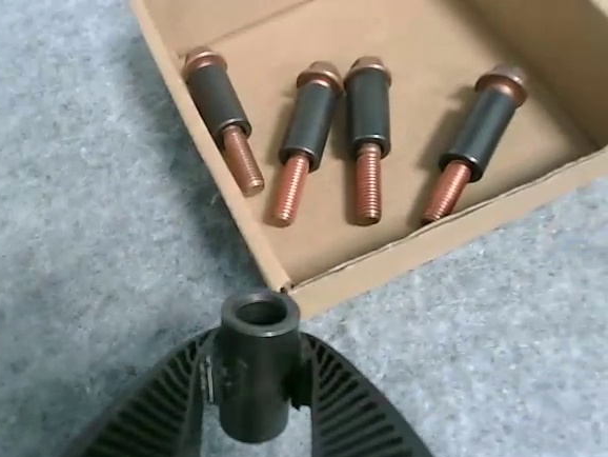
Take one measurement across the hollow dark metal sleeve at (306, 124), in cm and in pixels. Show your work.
True size ≈ 1.5 cm
Edge pixels: (291, 120), (328, 131)
Size in the image = √((328 − 291)² + (131 − 120)²) = 39 px
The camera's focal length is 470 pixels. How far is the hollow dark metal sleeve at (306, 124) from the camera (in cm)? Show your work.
Distance = focal length × true size ÷ size in the image = 470 × 1.5 ÷ 39 = 18.1 cm
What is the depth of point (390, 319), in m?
0.166
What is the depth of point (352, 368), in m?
0.110
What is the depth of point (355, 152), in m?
0.187
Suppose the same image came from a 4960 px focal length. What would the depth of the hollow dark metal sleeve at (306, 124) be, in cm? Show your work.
Distance = focal length × true size ÷ size in the image = 4960 × 1.5 ÷ 39 = 190.8 cm
